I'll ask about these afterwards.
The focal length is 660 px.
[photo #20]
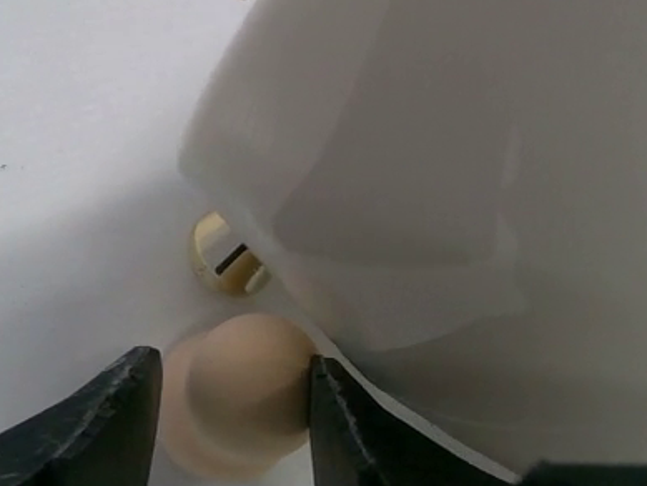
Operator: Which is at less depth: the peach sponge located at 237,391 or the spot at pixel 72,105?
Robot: The peach sponge located at 237,391.
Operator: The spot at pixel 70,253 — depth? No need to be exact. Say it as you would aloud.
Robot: Seventeen centimetres.
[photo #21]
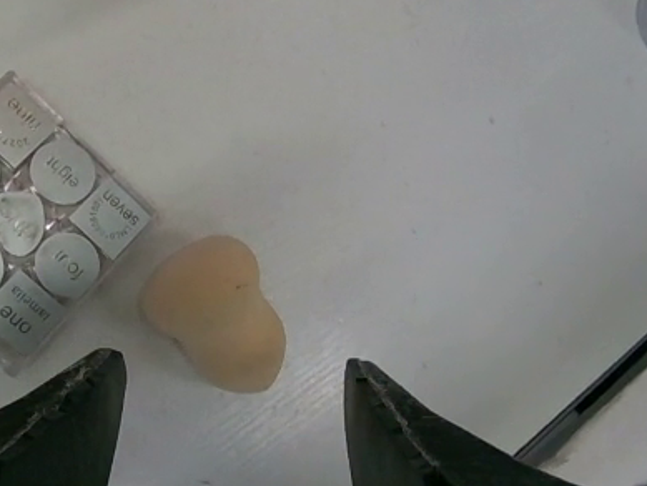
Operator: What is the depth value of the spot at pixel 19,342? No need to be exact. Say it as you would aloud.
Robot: Nineteen centimetres.
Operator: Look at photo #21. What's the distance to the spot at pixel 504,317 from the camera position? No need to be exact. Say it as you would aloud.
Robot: Thirty centimetres.
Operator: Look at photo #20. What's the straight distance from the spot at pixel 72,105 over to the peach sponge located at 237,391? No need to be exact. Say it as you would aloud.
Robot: Nine centimetres.
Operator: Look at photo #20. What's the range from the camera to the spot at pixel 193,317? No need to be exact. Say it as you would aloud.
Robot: Eighteen centimetres.
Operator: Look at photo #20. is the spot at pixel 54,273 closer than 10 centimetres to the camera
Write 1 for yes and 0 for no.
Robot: 0
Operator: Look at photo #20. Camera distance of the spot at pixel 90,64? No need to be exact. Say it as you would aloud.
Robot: Eighteen centimetres.
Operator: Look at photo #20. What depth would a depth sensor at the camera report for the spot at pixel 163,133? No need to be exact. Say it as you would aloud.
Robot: Nineteen centimetres.
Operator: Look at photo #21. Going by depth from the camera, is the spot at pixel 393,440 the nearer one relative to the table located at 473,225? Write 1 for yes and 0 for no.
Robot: 1
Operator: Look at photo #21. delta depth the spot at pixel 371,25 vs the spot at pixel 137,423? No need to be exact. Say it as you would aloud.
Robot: Seven centimetres.
